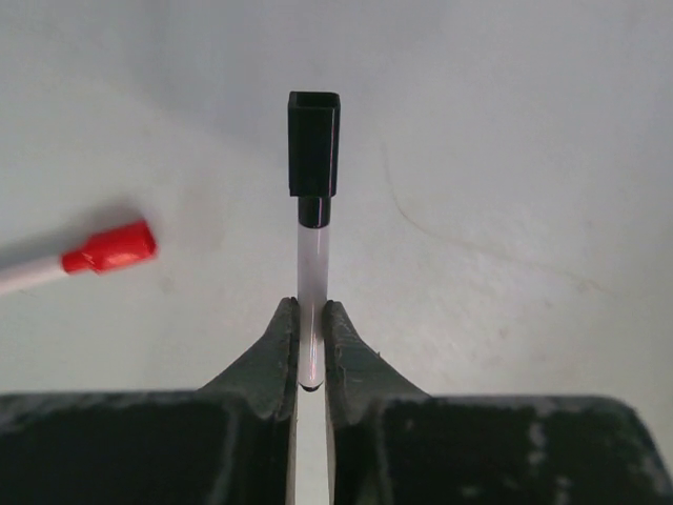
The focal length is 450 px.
From where the camera sits, does the spot at pixel (266, 162) lie nearer than the spot at pixel (401, 386)? True or false?
Answer:
False
What depth does the camera see the spot at pixel (79, 59) at in centimeters? Roughly is fine.
Answer:
14
Depth reading at the spot at pixel (143, 162) in centimeters? Roughly is fine.
Answer:
16
Length of the straight line joining the spot at pixel (396, 360) and the spot at pixel (484, 167) in centimeters? Roughly is fine.
Answer:
11
